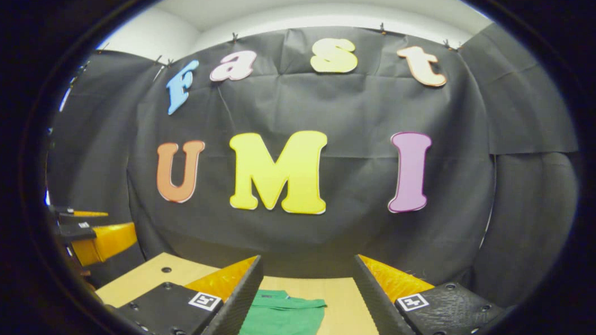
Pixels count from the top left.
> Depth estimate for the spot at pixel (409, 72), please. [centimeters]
around 58.7 centimeters
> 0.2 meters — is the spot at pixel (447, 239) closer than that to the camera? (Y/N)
N
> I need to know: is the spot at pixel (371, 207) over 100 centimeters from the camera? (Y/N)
N
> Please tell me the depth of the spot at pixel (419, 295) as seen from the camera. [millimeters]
around 51 millimeters
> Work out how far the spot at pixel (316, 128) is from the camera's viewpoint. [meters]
around 0.609 meters
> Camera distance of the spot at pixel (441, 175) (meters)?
around 0.497 meters
